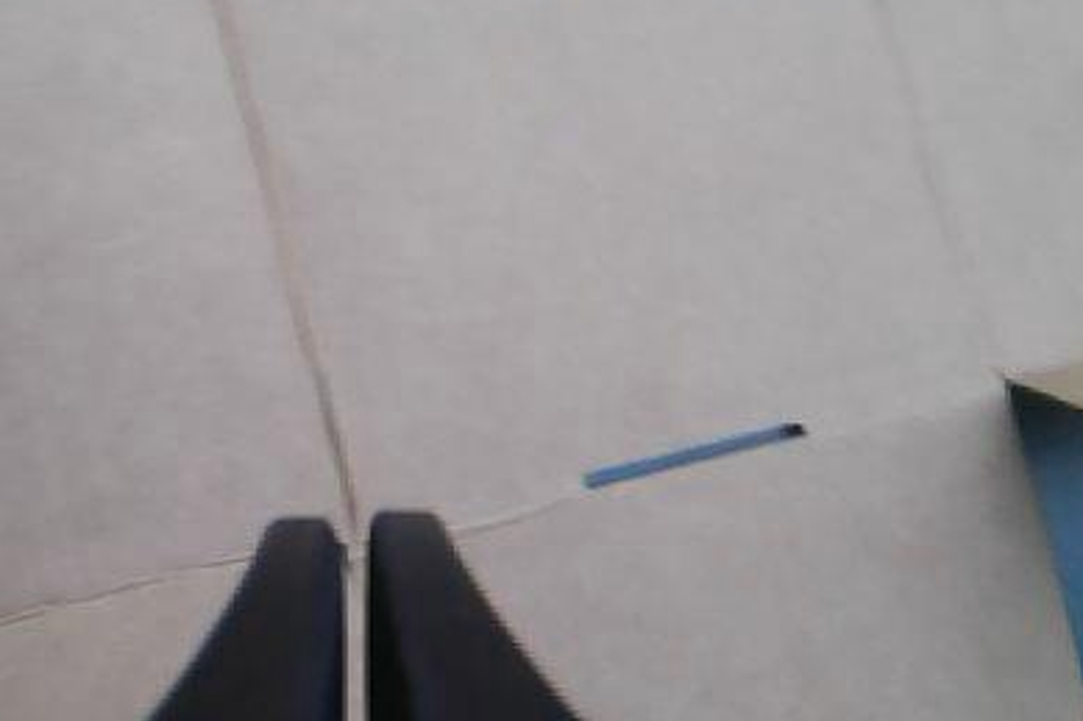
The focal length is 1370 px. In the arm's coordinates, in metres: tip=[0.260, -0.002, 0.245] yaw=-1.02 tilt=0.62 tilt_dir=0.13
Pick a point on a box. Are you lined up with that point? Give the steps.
Box: pixel (580, 76)
Where the gripper would land if lowered vertically: (120, 569)
Gap right in the image ≈ 0.112 m
Gap up in the image ≈ 0.114 m
Image right, in the arm's axes = (cos(yaw), sin(yaw)) = (cos(-1.02), sin(-1.02)) = (0.523, -0.852)
Image up, in the arm's axes = (-sin(yaw), cos(yaw)) = (0.852, 0.523)
Move = gap right × image right + gap up × image up = 0.112 × (0.523, -0.852) + 0.114 × (0.852, 0.523) = (0.156, -0.036) m
Goal = tip + move = (0.260, -0.002) + (0.156, -0.036) = (0.416, -0.038) m
Length of the move = √(0.156² + (-0.036)²) = 0.160 m
Lined up (within 0.02 m)? 0.160 ≥ 0.02, so no
